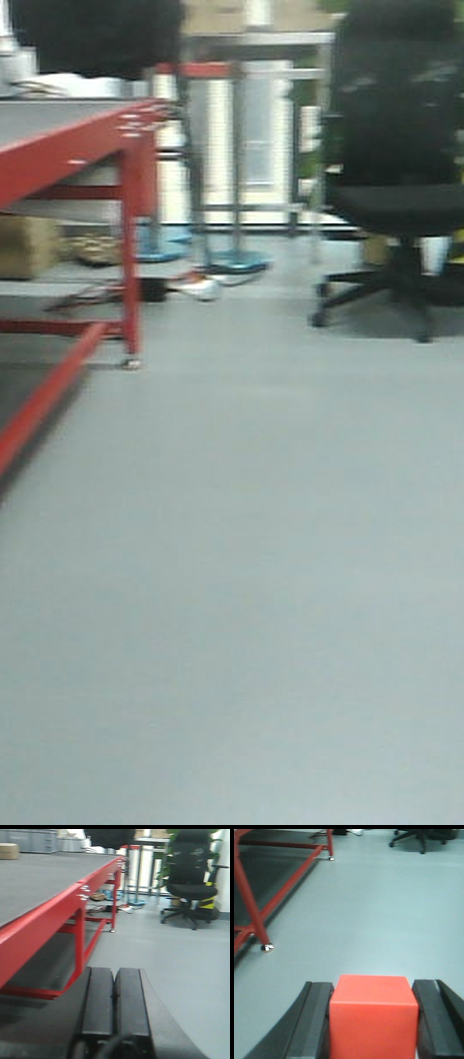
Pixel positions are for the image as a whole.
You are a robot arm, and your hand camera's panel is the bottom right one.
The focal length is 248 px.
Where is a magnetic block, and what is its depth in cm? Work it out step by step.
Position in the image: (373, 1019)
Opposite edges: (329, 1016), (418, 1016)
Apparent size = 418 - 329 = 89 px
Real size: about 3.5 cm
Depth = focal length * real size / apparent size = 248 * 3.5 / 89 = 9.8 cm
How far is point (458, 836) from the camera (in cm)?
294.2
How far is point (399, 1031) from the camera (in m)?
0.100
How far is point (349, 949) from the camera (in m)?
1.583
